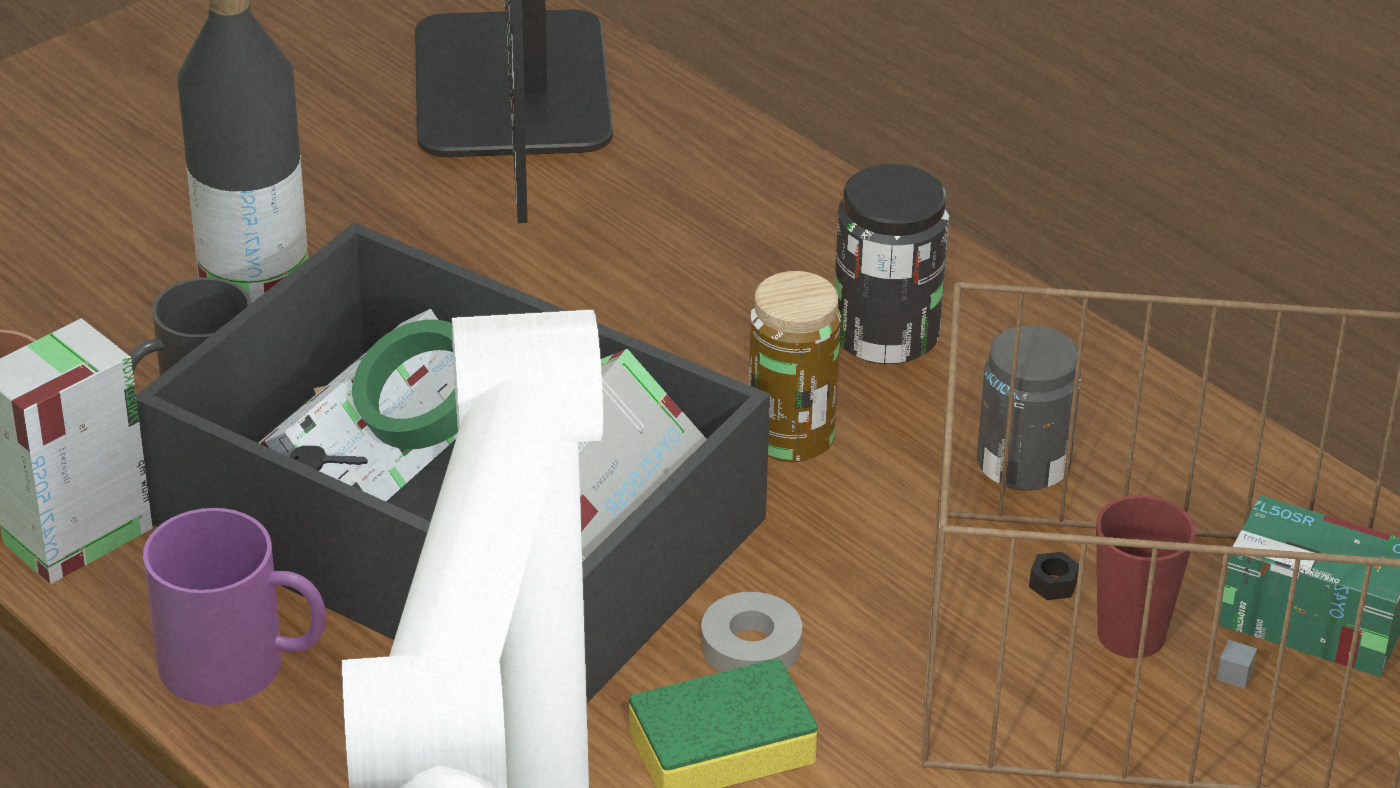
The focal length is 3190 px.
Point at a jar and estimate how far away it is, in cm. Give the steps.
Position in the image: (891, 263)
Edge pixels: (883, 363), (896, 164)
Span in pixels = √((896 - 883)² + (363 - 164)²) = 199 px
Physical span ≈ 15.9 cm
Depth = focal length × physical span / span in pixels = 3190 × 15.9 / 199 = 254.9 cm
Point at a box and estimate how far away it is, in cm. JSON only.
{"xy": [1316, 586], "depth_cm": 224.1}
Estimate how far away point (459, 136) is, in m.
2.757
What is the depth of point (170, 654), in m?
2.208
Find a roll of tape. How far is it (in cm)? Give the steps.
Position in the image: (750, 617)
Edge pixels: (701, 632), (801, 632)
Span in pixels = 801 - 701 = 100 px
Physical span ≈ 7.1 cm
Depth = focal length × physical span / span in pixels = 3190 × 7.1 / 100 = 226.5 cm
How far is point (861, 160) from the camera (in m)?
4.031
